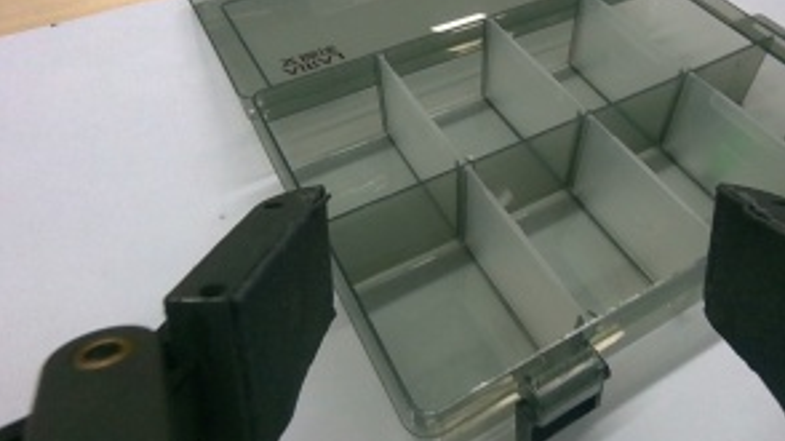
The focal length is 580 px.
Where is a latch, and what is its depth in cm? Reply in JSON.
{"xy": [564, 378], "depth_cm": 14.6}
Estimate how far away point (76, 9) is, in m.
0.335
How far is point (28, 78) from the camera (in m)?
0.264
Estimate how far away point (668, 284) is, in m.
0.158
